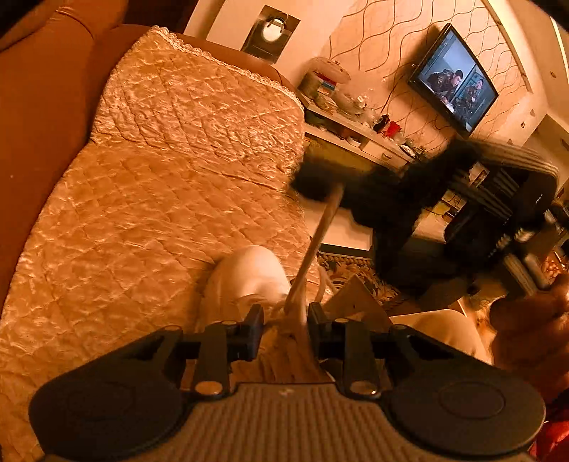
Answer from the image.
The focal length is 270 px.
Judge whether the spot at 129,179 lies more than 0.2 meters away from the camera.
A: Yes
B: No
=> A
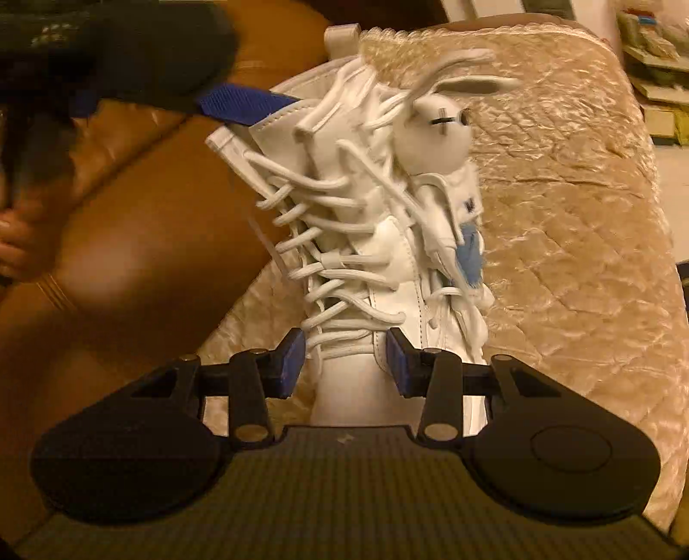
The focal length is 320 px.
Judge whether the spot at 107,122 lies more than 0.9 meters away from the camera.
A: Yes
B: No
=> B
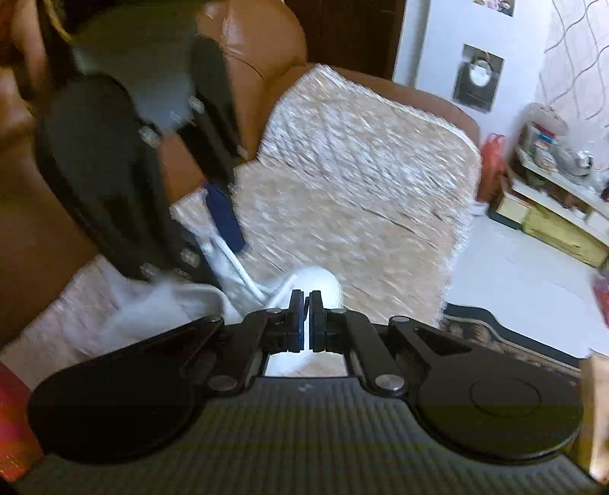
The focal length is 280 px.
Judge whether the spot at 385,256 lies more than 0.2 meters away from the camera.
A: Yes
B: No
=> A
